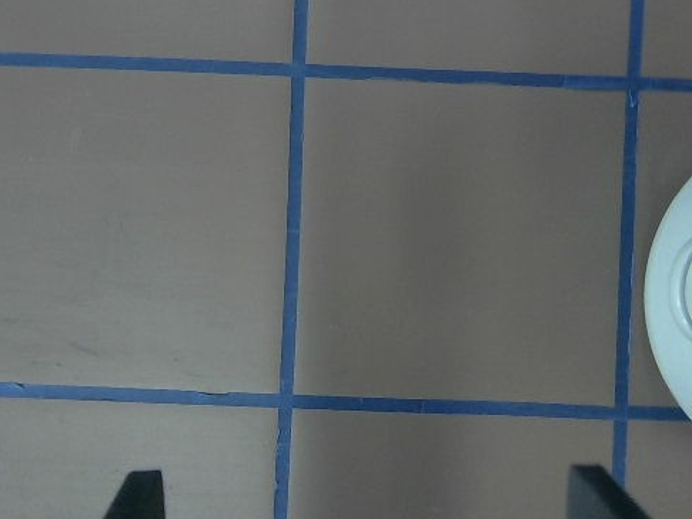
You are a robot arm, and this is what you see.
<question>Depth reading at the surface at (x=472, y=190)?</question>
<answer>481 mm</answer>
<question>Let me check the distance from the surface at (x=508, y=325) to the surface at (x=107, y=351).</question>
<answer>289 mm</answer>
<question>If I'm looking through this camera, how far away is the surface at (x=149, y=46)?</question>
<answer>469 mm</answer>
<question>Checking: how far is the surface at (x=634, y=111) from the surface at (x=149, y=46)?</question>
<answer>355 mm</answer>
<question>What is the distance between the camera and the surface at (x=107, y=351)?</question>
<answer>467 mm</answer>
